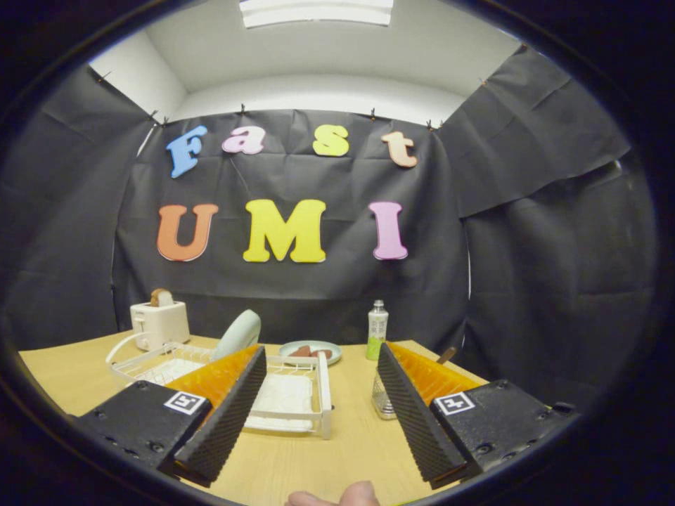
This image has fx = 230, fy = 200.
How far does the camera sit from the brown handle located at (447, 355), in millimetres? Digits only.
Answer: 296
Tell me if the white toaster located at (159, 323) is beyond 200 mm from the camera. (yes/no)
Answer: yes
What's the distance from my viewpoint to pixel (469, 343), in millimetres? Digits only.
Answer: 927
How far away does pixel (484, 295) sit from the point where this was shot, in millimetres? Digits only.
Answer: 897
